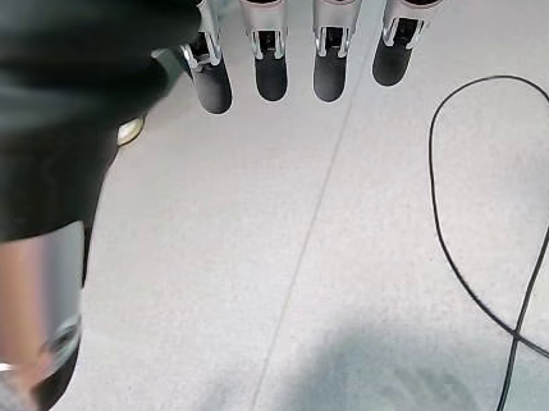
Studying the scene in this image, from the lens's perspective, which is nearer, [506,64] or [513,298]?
[513,298]

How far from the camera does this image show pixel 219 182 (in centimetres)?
78.1

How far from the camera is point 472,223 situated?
53.8 centimetres

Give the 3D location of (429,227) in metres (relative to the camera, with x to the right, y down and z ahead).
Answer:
(0.222, 0.032, 0.559)

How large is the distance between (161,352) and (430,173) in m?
0.497

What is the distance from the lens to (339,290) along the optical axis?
0.560m

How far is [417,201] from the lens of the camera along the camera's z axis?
1.929 ft

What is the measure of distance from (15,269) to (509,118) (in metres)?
0.696

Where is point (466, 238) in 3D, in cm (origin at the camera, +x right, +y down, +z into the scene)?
(26.2, 4.6, 53.0)

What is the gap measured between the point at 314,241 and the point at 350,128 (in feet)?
0.772

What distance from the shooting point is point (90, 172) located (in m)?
0.061

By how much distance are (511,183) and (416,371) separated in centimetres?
29.4

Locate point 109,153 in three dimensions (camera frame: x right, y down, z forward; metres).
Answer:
(-0.025, -0.008, 0.064)

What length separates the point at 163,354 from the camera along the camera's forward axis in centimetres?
62.6

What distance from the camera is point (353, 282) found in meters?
0.558

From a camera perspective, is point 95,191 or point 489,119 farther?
point 489,119

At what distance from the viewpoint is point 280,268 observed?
62.2 centimetres

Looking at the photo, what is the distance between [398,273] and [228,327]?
262 mm

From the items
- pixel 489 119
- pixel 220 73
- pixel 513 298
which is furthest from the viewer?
pixel 489 119

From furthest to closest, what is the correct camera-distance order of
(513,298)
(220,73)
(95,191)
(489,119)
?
(489,119) → (513,298) → (220,73) → (95,191)

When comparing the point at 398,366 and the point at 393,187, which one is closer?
the point at 398,366

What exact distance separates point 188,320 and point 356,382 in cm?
28.2

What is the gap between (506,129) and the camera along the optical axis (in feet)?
1.959
